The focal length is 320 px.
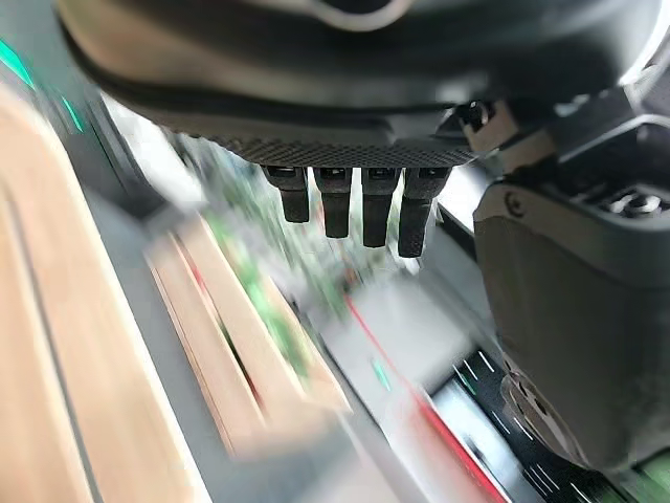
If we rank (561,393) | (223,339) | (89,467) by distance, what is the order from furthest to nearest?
(223,339), (89,467), (561,393)

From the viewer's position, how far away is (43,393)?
230mm

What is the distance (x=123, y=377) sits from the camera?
227 mm

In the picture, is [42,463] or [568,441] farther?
[42,463]

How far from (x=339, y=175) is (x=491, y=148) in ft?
0.22

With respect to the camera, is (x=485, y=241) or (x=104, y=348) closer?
(x=485, y=241)

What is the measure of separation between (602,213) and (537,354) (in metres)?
0.04

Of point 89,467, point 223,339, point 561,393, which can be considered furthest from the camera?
point 223,339

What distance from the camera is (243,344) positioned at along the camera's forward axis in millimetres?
536

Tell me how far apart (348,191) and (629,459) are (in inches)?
4.67

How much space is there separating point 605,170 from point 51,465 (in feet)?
1.06

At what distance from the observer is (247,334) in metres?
0.54

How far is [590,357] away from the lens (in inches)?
2.38

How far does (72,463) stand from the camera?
205 millimetres

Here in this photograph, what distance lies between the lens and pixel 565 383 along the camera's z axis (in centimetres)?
6.8

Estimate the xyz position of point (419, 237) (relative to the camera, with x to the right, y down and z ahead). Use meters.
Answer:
(0.033, -0.012, 0.153)

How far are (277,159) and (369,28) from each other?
0.05 metres

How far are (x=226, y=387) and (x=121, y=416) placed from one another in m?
0.31

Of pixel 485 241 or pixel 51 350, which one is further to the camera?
pixel 51 350

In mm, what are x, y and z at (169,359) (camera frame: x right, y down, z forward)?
(-295, 156, 511)

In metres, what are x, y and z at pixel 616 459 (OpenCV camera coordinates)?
(0.056, 0.042, 0.067)

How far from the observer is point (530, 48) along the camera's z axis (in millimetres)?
43

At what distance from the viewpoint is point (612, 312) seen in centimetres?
5.3
